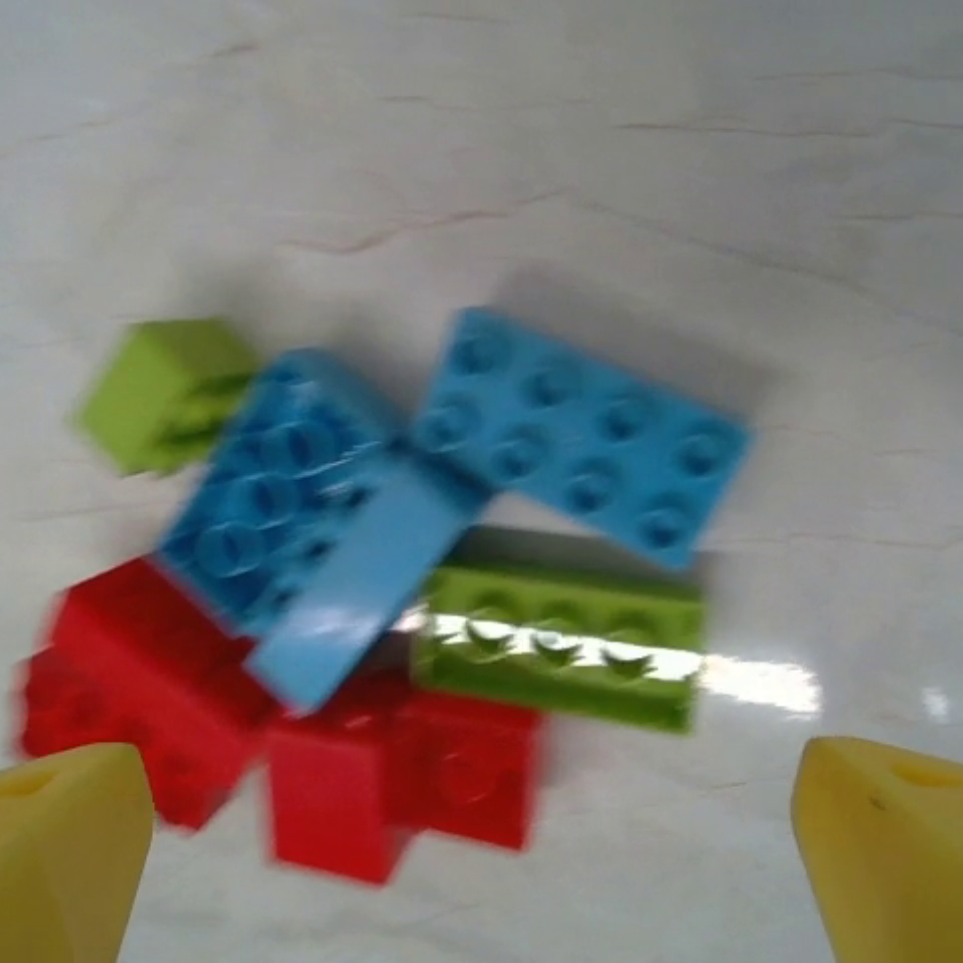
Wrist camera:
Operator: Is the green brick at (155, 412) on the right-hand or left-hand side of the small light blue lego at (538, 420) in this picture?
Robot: left
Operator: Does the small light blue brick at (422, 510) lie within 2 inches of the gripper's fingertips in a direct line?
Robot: Nope
